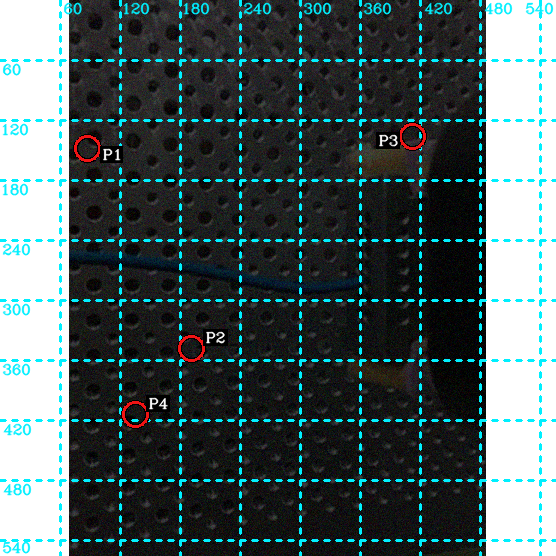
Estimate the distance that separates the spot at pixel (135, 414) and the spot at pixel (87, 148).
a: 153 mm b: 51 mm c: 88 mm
a
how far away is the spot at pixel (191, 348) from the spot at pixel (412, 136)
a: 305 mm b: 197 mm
b
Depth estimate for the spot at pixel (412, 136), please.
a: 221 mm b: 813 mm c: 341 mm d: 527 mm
c
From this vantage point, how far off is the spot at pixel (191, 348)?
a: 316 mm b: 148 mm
a
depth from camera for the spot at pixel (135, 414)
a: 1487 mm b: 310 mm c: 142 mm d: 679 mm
b
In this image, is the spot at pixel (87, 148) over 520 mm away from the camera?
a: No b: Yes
a
